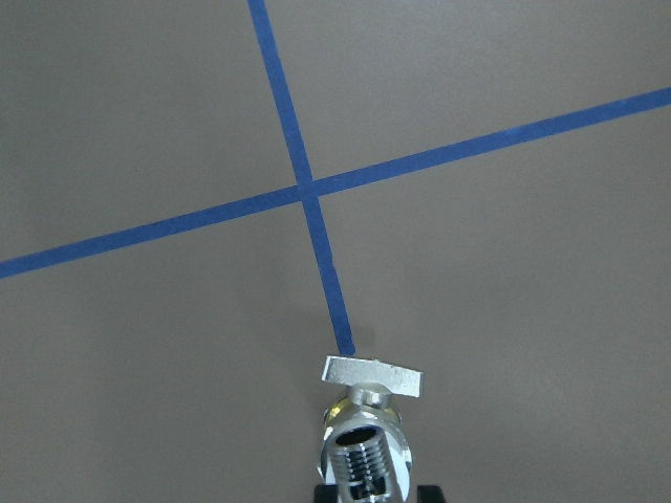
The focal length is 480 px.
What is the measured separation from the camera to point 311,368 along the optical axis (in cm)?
28.8

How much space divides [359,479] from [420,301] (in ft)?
0.41

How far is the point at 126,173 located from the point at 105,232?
0.126ft

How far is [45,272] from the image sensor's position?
30.0 centimetres

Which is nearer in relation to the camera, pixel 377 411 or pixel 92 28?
pixel 377 411

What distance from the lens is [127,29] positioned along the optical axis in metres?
0.30

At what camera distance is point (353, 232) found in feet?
0.95

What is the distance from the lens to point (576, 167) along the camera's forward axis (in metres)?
0.28

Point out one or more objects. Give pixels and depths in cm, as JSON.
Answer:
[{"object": "upright pipe", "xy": [364, 456], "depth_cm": 18.9}]

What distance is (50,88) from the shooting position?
30.3 cm

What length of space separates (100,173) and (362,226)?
6.53 inches

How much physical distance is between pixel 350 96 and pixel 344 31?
4.0 cm

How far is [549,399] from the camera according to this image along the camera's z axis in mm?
281

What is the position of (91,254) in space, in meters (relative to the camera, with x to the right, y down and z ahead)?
(-0.151, 0.003, 0.298)

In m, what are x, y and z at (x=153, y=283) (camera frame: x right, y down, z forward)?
(-0.111, 0.021, 0.296)

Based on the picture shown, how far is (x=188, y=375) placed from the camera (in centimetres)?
29.3

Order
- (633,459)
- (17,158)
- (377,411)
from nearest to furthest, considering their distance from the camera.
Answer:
1. (377,411)
2. (633,459)
3. (17,158)

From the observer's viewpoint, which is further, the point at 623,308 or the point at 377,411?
the point at 623,308
